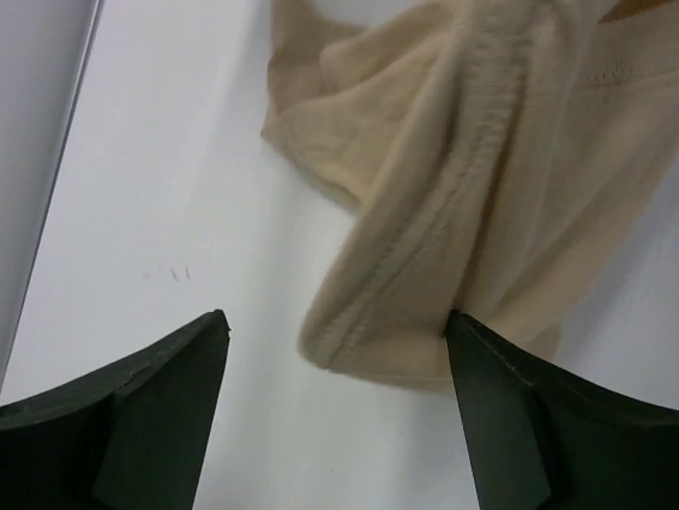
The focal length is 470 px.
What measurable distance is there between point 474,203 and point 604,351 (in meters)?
0.26

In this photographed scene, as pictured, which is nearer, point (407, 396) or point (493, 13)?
point (493, 13)

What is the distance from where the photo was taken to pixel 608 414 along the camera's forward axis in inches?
2.65

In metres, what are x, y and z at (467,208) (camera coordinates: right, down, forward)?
(0.034, -0.012, 0.123)

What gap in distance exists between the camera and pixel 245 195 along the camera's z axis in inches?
18.16

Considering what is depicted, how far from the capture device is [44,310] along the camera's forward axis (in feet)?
1.86

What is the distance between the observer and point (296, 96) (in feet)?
1.36

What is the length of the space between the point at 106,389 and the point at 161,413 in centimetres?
1.8

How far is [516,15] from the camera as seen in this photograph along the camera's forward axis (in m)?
0.11

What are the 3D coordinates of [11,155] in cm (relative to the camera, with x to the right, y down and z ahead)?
(-39.3, -11.9, 57.7)

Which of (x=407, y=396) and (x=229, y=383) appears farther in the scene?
(x=229, y=383)

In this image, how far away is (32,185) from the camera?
0.60 m

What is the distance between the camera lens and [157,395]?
9.9 cm

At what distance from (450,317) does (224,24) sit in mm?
454

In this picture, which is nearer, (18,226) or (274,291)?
(274,291)

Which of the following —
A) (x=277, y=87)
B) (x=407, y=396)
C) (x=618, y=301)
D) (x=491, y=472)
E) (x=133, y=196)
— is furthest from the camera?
(x=133, y=196)

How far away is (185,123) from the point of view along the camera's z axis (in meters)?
0.50

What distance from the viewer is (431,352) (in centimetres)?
14.3

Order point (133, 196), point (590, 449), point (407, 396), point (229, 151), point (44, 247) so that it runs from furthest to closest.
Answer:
1. point (44, 247)
2. point (133, 196)
3. point (229, 151)
4. point (407, 396)
5. point (590, 449)

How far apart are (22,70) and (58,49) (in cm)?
5.0

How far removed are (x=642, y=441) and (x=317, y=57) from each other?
16.54 inches

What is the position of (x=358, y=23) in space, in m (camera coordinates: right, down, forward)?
(0.017, -0.206, 0.422)

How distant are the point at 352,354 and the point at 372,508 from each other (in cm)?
30.9
